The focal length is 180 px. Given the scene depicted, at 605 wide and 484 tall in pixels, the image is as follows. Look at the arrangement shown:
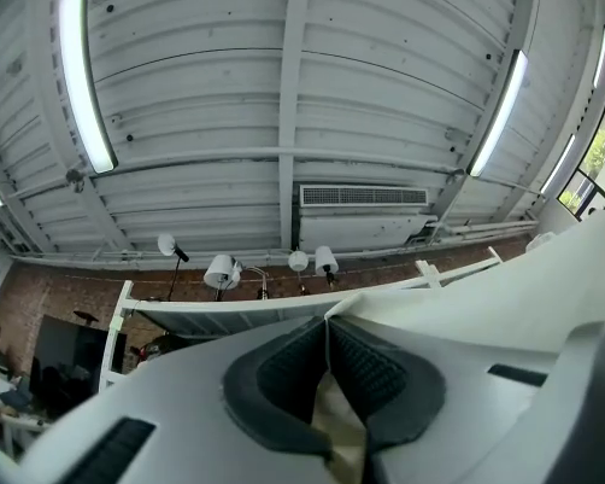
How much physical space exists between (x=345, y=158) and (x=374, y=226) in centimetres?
67.6

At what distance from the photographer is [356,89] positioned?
988 mm

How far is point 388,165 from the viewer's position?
1492 millimetres

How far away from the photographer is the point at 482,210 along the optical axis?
213.2 centimetres

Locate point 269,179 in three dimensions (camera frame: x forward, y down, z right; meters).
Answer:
(1.497, -0.532, -0.290)

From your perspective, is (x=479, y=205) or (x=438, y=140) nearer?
(x=438, y=140)

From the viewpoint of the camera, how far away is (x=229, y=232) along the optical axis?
1.91 metres

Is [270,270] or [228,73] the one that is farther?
[270,270]

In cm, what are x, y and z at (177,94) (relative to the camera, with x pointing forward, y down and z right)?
(88.9, -95.6, -87.1)

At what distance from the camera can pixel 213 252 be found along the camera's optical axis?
176.2 cm

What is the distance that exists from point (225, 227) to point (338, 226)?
1.15 meters

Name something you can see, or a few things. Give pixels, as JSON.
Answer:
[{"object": "cloth", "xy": [342, 433]}]

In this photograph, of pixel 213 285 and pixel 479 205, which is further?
pixel 479 205

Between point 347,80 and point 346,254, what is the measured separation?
1.48 meters

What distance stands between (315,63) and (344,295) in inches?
56.79

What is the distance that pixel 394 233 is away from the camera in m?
1.72

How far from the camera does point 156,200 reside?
1.49 m

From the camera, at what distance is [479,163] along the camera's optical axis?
1050 millimetres
